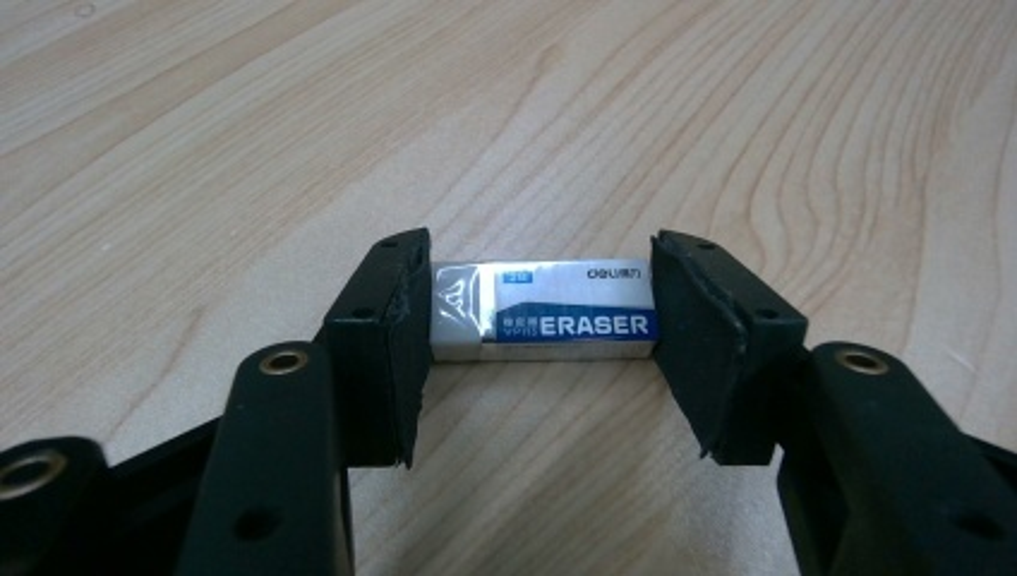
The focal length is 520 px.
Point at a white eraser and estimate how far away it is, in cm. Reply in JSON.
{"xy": [516, 310], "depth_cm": 9.3}
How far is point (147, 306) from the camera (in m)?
0.110
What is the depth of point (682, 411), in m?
0.093
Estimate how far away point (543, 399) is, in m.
0.102
